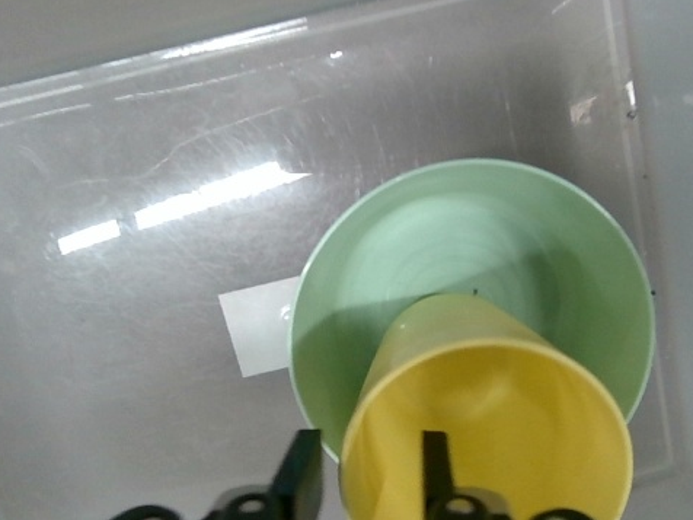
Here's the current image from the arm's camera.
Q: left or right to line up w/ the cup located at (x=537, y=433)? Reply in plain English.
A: The cup located at (x=537, y=433) lies to the gripper's right.
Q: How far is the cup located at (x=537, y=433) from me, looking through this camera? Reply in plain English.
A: The z-distance from the camera to the cup located at (x=537, y=433) is 0.198m.
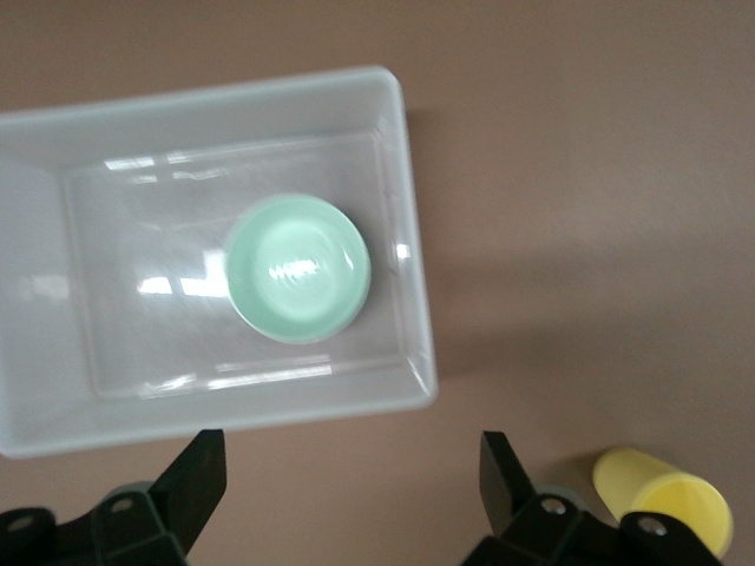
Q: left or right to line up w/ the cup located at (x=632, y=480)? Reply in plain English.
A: The cup located at (x=632, y=480) lies to the gripper's right.
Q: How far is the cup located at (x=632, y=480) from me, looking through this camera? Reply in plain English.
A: The z-distance from the camera to the cup located at (x=632, y=480) is 0.369m.
